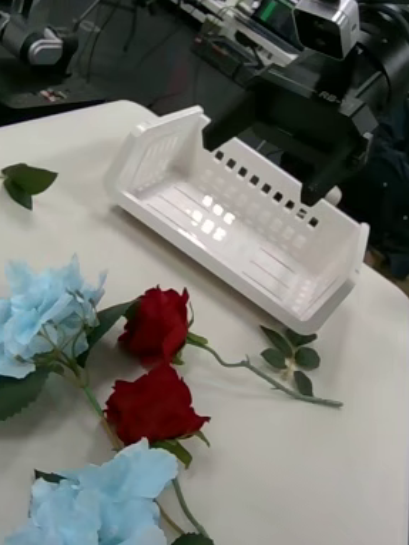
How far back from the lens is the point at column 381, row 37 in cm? 45.5
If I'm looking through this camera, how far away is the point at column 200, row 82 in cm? 438.4
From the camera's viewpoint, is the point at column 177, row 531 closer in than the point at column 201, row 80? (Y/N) Y.
